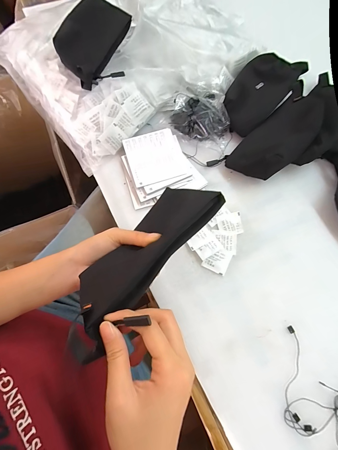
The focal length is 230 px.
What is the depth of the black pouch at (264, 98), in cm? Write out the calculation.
Edge pixels: (306, 61), (241, 137)
Actual size ≈ 19.7 cm
Size in pixels = √((306 - 241)² + (137 - 61)²) = 100 px
Distance = focal length · actual size / size in pixels = 230 · 19.7 / 100 = 45.3 cm
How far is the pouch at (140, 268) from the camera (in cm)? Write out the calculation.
Edge pixels: (213, 191), (78, 362)
Actual size ≈ 24.1 cm
Size in pixels = √((213 - 78)² + (362 - 191)²) = 218 px
Distance = focal length · actual size / size in pixels = 230 · 24.1 / 218 = 25.4 cm
